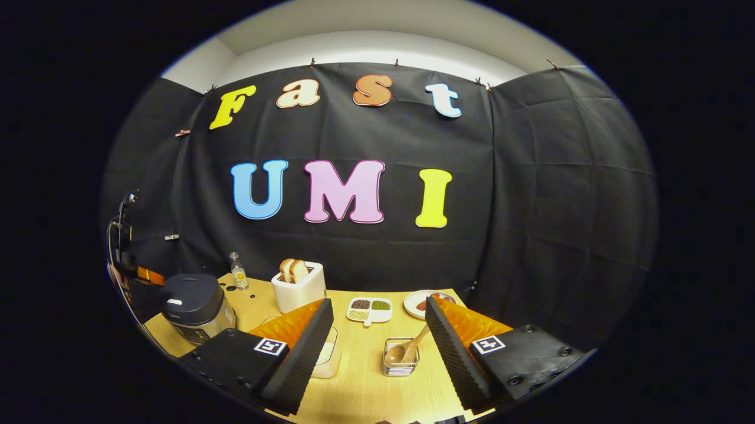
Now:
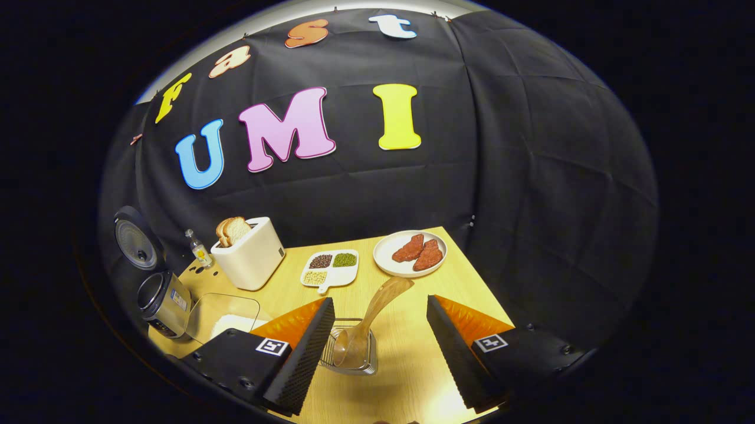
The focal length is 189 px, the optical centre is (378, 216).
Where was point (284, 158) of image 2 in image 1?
[339, 217]
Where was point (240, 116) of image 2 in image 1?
[306, 167]
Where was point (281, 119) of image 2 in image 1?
[343, 182]
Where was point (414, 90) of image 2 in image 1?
[450, 177]
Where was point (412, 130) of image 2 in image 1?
[442, 213]
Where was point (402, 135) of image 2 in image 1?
[434, 216]
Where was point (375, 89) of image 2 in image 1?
[421, 173]
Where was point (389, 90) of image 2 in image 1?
[431, 175]
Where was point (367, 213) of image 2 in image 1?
[395, 272]
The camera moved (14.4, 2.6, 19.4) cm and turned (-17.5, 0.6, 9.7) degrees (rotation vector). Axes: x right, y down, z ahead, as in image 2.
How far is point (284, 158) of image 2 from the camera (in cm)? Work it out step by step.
In image 1: (339, 217)
Lens distortion: too large to triangulate
Depth: about 59.6 cm
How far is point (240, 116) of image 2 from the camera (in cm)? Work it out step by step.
In image 1: (306, 167)
Lens distortion: too large to triangulate
Depth: about 47.6 cm
